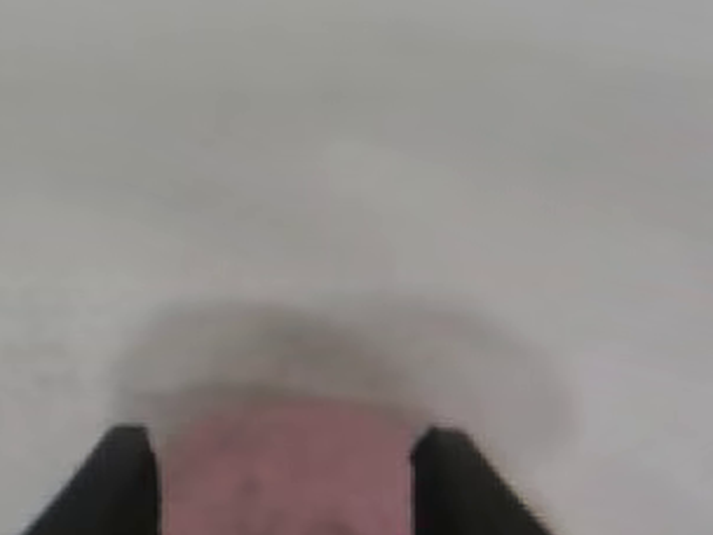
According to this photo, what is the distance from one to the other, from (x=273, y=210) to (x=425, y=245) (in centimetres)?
3.0

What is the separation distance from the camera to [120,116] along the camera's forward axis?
236mm

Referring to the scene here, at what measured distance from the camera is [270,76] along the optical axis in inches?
9.31

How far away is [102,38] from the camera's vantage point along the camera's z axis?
23.8cm

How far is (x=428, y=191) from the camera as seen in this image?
232 millimetres

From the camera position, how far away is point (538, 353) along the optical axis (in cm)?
22.8

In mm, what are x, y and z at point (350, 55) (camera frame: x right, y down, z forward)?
(-1, -42, 237)

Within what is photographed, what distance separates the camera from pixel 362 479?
22.1cm

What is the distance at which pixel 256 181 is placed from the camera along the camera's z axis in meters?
0.233

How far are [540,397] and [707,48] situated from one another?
7.6 centimetres

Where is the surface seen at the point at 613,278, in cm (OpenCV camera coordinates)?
(4.8, 0.2, 23.0)

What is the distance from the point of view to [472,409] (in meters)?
0.227

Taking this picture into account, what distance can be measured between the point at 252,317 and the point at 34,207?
0.159ft

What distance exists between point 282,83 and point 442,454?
13.2 cm

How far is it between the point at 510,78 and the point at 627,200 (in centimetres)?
3.3

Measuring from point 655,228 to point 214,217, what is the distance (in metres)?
0.084

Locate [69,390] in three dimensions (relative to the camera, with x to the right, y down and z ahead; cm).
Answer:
(-5.5, 2.3, 22.8)

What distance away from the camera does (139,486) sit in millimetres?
106
